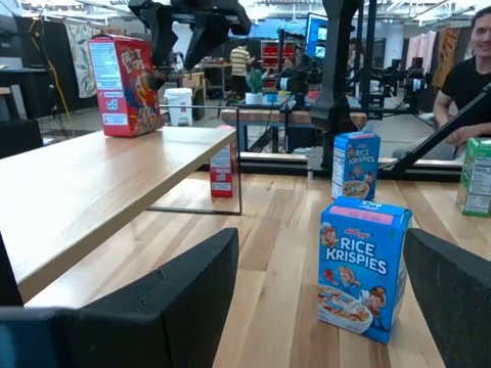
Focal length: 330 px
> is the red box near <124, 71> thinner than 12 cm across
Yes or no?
Yes
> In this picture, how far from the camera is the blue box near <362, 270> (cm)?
29.4 cm
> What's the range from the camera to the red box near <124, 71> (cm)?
41.6 cm
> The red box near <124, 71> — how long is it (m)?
0.123 m
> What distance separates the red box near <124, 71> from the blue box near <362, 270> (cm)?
37.5 cm
